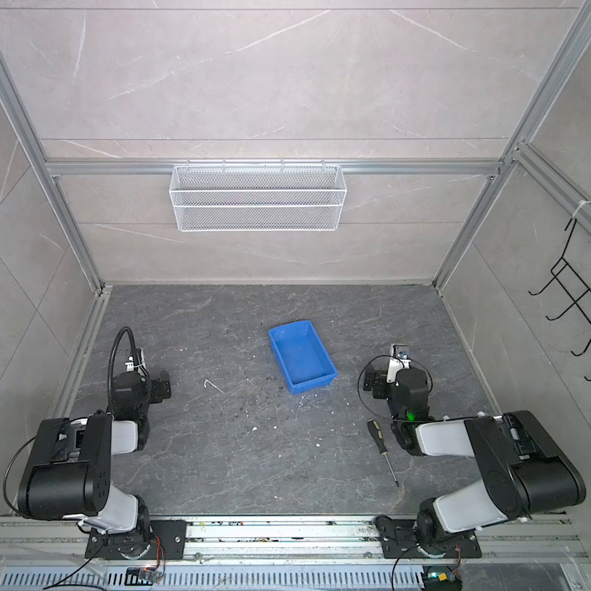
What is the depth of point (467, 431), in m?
0.519
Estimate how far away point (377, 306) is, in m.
1.177
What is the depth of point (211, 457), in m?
0.866
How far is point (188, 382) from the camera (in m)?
0.993
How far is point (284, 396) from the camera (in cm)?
96.6
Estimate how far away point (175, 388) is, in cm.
98.1
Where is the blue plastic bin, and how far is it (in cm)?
(303, 359), 100.7 cm
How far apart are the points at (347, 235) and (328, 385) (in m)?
0.473
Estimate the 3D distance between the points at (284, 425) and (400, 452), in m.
0.284
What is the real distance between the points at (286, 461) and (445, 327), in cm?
66.8
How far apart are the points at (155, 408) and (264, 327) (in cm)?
39.4
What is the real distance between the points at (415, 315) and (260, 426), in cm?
62.7
